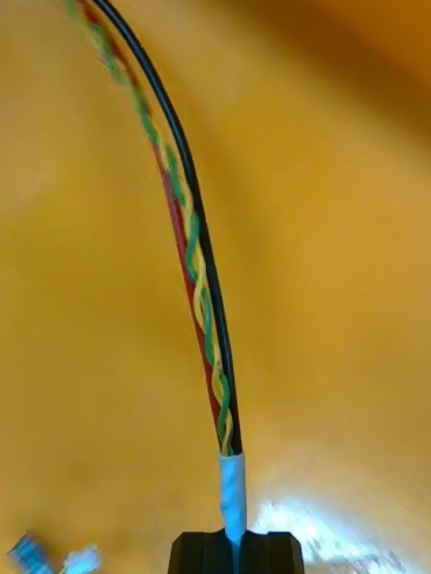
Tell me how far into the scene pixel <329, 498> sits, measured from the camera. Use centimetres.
13.8cm

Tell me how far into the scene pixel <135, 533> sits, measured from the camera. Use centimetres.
14.8cm

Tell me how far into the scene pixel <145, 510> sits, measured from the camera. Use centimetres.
14.5cm

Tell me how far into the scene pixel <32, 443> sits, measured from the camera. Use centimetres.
14.1cm

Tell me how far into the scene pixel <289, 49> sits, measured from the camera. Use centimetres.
10.4cm

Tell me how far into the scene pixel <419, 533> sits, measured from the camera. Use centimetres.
13.9cm

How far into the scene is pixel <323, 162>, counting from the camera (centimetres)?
11.0cm

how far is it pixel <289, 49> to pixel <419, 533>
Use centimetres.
12.3cm

